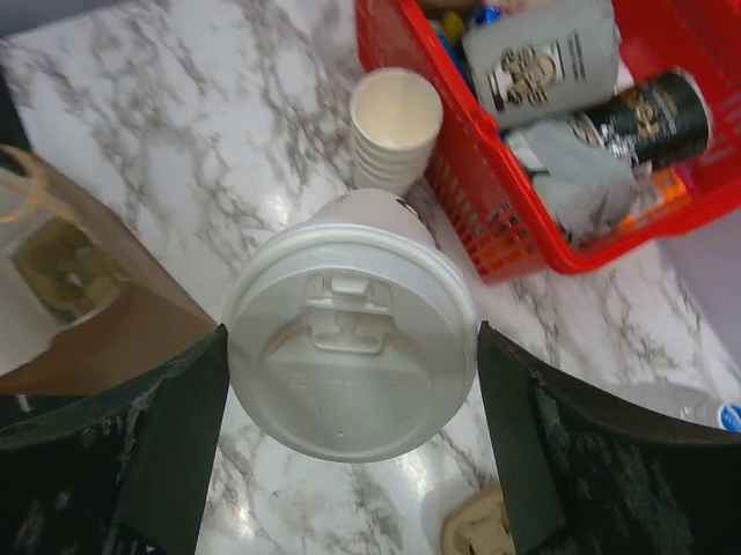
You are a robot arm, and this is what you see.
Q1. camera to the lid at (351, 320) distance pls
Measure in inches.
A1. 5.4

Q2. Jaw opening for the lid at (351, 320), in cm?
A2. 7.7

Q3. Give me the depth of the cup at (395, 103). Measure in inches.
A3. 17.3

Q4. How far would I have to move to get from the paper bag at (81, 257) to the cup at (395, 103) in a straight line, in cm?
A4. 41.0

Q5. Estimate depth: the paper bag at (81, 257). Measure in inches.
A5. 21.2

